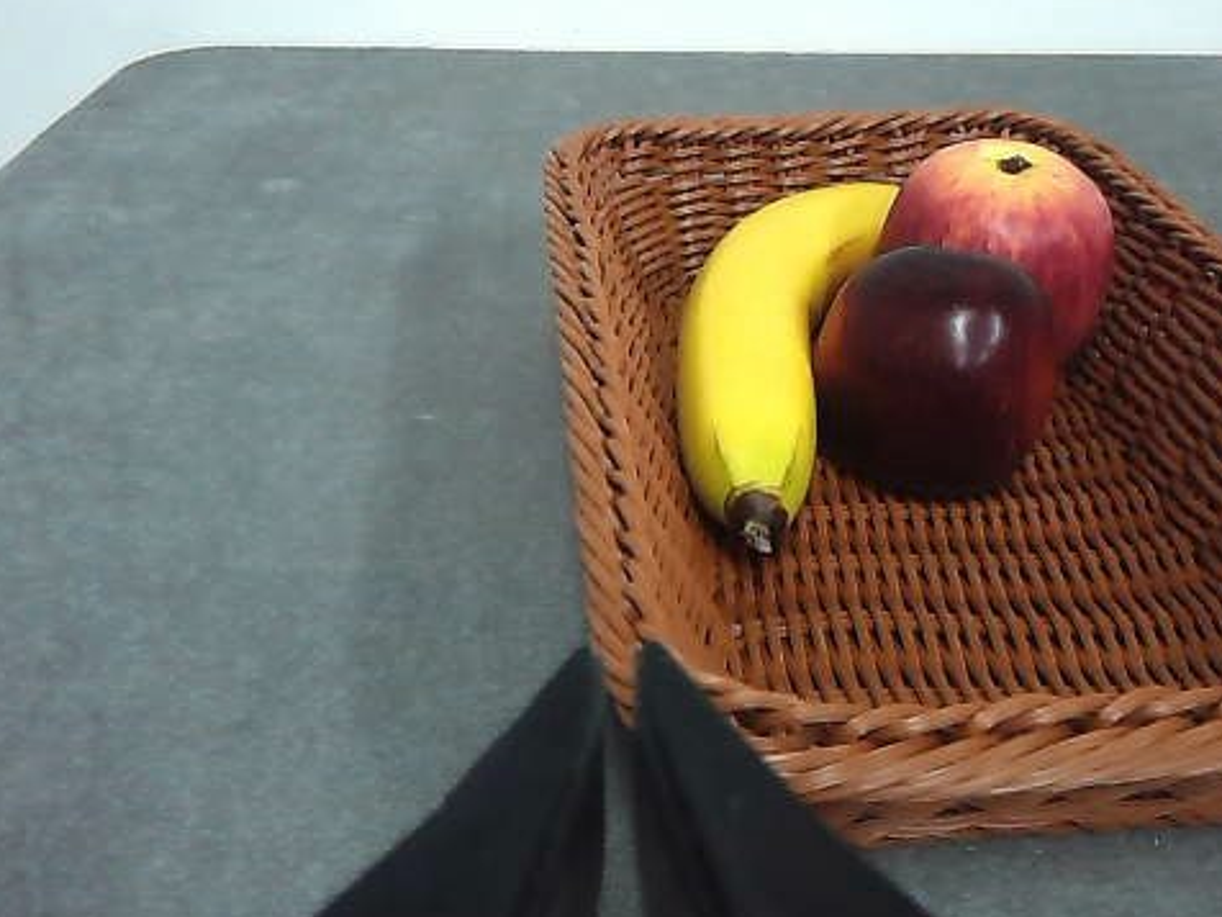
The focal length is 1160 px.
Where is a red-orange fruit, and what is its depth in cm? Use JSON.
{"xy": [1010, 214], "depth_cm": 34.1}
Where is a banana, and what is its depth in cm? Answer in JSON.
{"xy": [758, 360], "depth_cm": 31.8}
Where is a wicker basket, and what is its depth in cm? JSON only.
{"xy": [989, 717], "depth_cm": 19.8}
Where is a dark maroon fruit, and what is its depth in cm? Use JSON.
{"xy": [935, 360], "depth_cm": 30.4}
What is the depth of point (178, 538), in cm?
33.3
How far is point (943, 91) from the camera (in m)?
0.676
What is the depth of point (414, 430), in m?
0.379
